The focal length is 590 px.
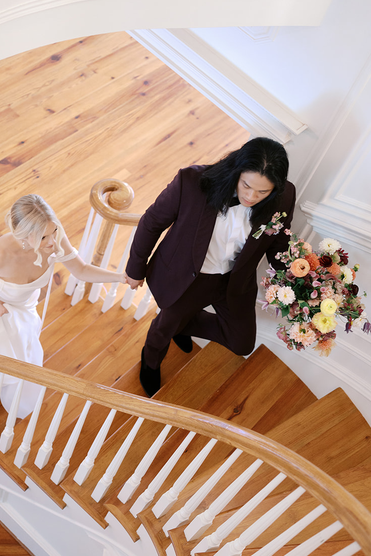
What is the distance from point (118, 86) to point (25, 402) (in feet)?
11.5

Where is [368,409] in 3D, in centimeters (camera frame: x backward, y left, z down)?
(-321, -100, 72)

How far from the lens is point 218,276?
3004mm

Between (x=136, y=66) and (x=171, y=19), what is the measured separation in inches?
141

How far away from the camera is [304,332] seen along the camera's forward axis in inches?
107

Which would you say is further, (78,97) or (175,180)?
(78,97)

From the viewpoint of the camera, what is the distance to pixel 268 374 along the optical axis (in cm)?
355

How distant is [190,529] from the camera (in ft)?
7.21

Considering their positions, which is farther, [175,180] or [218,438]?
[175,180]

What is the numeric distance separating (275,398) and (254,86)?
1.73 m

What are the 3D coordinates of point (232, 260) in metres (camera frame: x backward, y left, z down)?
(-2.93, -0.23, -0.08)

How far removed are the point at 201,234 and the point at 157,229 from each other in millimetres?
244

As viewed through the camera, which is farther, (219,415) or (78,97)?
(78,97)

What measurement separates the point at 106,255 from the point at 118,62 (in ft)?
9.78

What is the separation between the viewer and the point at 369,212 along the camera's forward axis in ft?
9.66

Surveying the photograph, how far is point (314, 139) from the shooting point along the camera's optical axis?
3.06 metres

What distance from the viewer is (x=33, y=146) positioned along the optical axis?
5.10 m

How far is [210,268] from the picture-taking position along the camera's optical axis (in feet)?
9.69

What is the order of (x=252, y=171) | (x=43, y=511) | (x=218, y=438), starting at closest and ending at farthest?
(x=218, y=438)
(x=252, y=171)
(x=43, y=511)

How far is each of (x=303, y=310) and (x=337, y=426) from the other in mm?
831

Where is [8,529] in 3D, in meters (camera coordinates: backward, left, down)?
(-3.53, 1.11, 1.57)

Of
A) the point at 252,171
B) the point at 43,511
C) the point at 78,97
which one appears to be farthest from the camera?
the point at 78,97

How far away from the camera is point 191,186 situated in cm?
266
